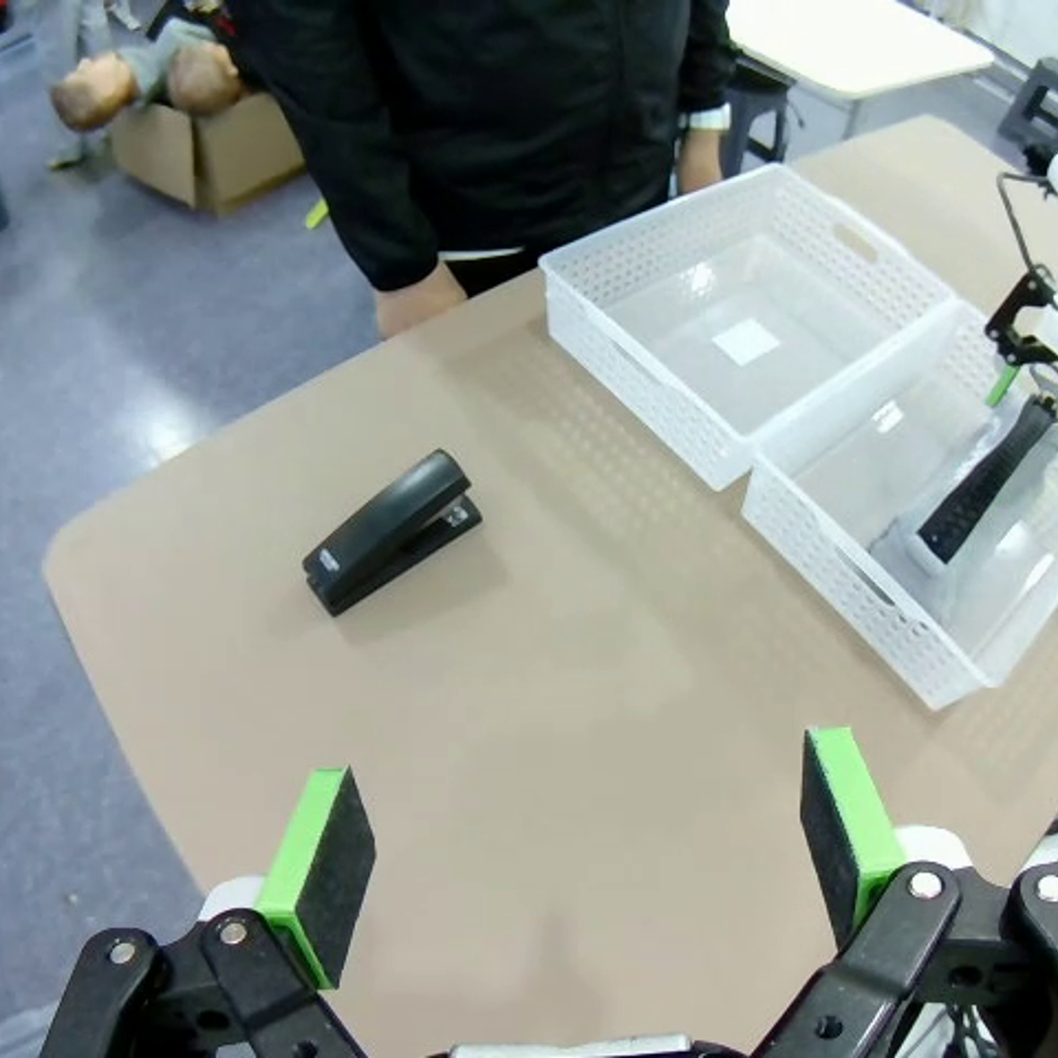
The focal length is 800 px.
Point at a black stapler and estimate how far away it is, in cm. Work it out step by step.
Position in the image: (422, 512)
Opposite edges: (309, 586), (467, 480)
Apparent span = √((467 - 309)² + (586 - 480)²) = 190 px
Actual span ≈ 11.5 cm
Depth = focal length · actual span / apparent span = 800 · 11.5 / 190 = 48.4 cm
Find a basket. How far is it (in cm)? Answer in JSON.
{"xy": [730, 298], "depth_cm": 66.3}
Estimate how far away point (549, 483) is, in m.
0.55
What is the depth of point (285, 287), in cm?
194.9
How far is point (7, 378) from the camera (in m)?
1.79
